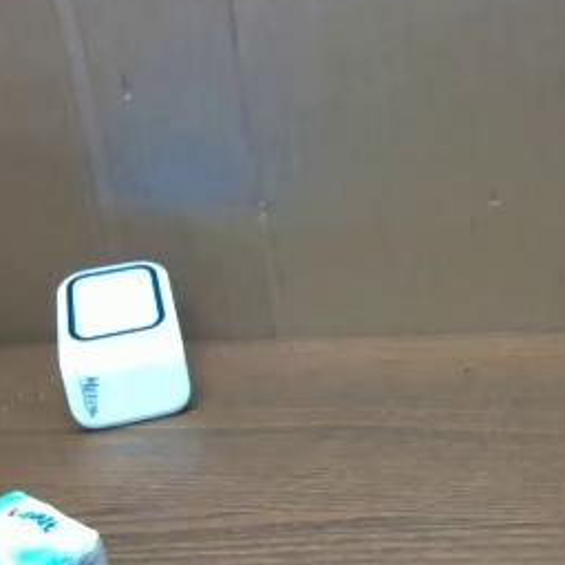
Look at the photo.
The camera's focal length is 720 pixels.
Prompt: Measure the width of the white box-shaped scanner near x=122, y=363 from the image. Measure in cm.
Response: 8.9cm

